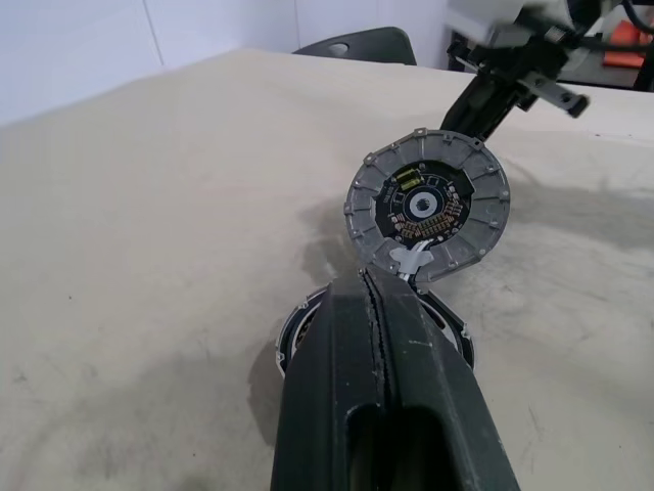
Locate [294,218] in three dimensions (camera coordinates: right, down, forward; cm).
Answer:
(-2.5, -2.2, 30.9)

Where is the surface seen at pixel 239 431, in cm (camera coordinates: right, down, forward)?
(-3.8, 8.1, 17.6)

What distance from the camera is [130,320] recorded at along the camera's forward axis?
23.2cm

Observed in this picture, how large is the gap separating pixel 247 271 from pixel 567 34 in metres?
0.22

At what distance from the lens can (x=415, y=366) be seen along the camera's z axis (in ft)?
0.20

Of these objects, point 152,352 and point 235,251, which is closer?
point 152,352

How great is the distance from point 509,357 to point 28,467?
0.719 feet

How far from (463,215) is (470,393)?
15.4cm

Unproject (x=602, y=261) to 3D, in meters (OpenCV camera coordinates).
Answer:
(0.170, 0.009, 0.247)

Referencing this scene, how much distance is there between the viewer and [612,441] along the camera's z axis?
0.16m

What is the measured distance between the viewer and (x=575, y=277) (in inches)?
9.28

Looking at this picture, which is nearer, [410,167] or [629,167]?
[410,167]

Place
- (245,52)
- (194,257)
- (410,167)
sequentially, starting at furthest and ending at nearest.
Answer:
(245,52), (194,257), (410,167)

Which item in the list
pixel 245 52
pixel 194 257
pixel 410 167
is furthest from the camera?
pixel 245 52

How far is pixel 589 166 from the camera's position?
0.34 metres

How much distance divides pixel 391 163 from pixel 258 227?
13.0 cm

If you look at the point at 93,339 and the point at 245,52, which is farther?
the point at 245,52

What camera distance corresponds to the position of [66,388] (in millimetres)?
198

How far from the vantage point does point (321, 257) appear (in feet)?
0.86

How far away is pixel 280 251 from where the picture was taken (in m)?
0.28

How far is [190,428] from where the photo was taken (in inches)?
7.00

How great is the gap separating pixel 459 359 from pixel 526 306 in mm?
174

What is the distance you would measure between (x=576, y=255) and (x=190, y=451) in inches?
9.62
